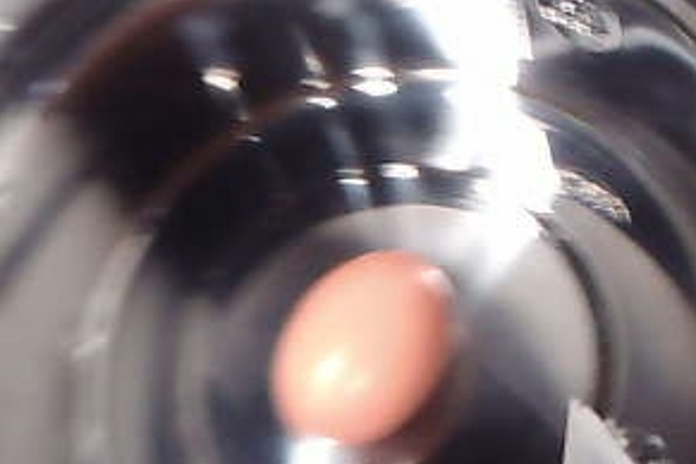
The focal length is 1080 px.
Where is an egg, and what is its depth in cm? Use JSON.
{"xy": [359, 350], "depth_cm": 28.6}
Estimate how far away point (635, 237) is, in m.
0.30
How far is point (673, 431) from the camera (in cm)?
28.3
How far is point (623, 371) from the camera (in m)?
0.31
